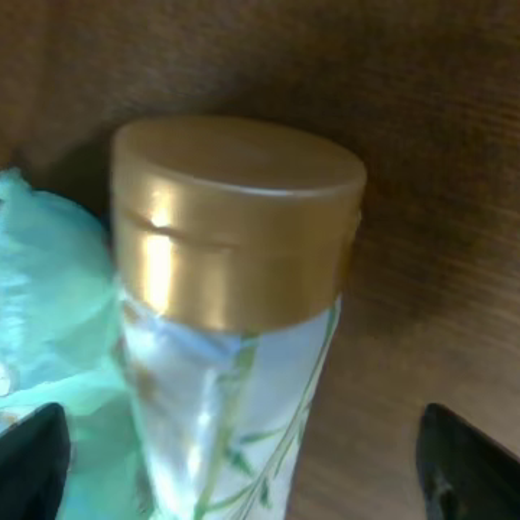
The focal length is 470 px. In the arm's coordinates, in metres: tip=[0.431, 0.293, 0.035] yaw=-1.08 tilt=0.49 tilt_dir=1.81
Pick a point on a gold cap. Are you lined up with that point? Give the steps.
Gold cap: at (237, 188)
Spot straight below the gripper: (234, 430)
Offset right in the image ≈ 0.003 m
Offset up in the image ≈ 0.050 m
Image right, in the arm's axes = (cos(yaw), sin(yaw)) = (cos(-1.08), sin(-1.08)) = (0.471, -0.882)
Image up, in the arm's axes = (-sin(yaw), cos(yaw)) = (0.882, 0.471)
Move = offset right × image right + offset up × image up = 0.003 × (0.471, -0.882) + 0.050 × (0.882, 0.471) = (0.046, 0.021) m
New position = tip + move = (0.431, 0.293) + (0.046, 0.021) = (0.477, 0.314) m
Distance to move = √(0.046² + 0.021²) = 0.051 m
Lined up (within 0.02 m)? 0.051 ≥ 0.02, so no
